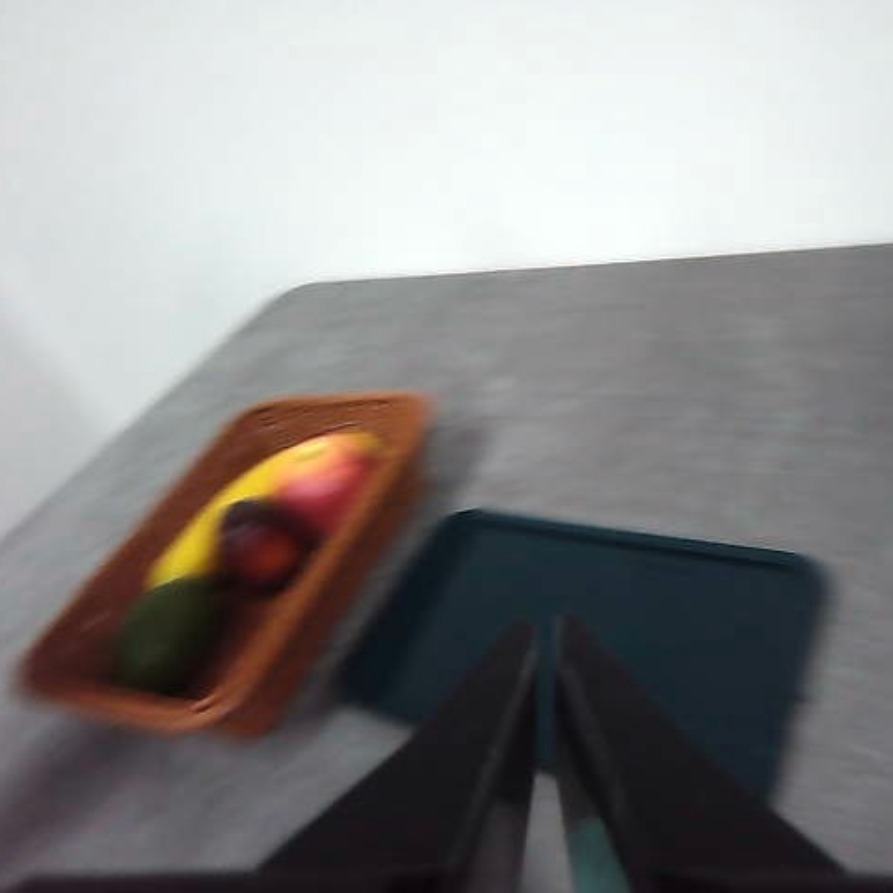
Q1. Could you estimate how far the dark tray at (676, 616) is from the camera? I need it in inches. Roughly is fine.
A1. The camera is separated from the dark tray at (676, 616) by 19 inches.

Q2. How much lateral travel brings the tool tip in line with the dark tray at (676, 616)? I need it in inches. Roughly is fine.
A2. Measured left/right from the fingertips, the dark tray at (676, 616) sits 3 inches right.

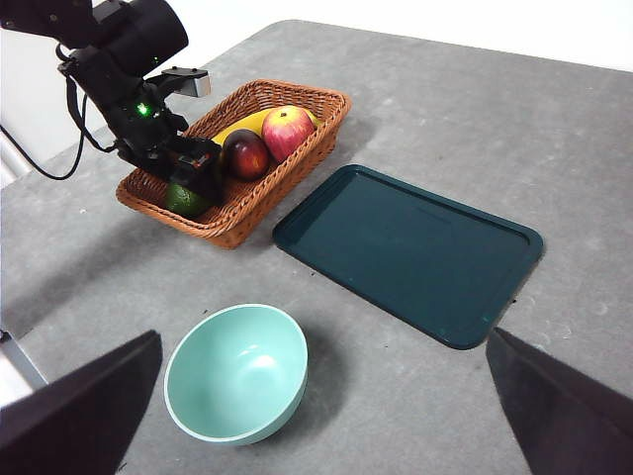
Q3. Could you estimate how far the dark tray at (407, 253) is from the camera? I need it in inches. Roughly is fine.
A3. The camera is separated from the dark tray at (407, 253) by 19 inches.

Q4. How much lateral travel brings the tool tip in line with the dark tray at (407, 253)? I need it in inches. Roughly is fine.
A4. Measured left/right from the fingertips, the dark tray at (407, 253) sits 4 inches right.

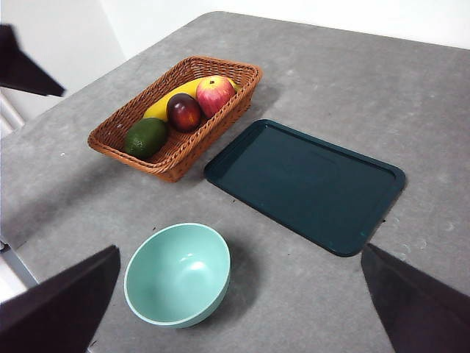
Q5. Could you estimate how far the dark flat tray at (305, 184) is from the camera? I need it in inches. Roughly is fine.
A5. The camera is separated from the dark flat tray by 19 inches.

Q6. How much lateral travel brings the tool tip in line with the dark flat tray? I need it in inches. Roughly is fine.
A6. Measured left/right from the fingertips, the dark flat tray sits 4 inches right.

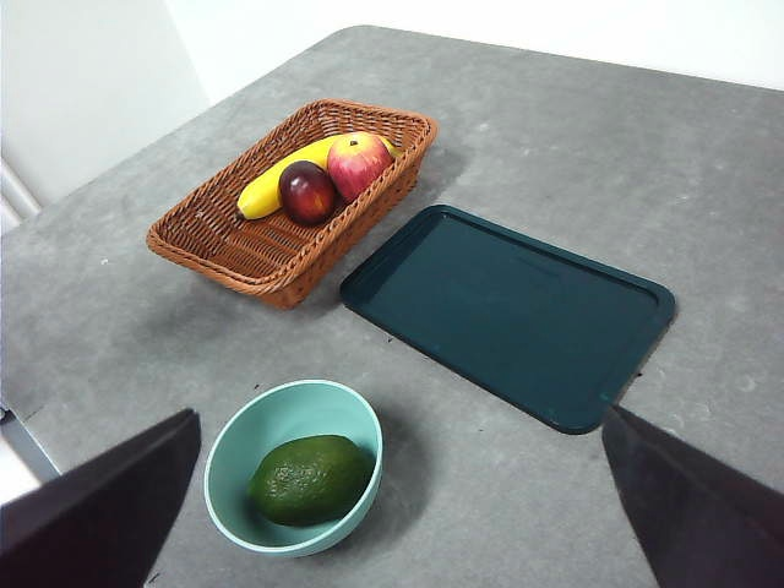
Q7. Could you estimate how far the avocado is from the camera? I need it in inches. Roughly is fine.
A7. The camera is separated from the avocado by 14 inches.

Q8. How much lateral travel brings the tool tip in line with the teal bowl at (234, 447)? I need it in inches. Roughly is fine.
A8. Measured left/right from the fingertips, the teal bowl sits 5 inches left.

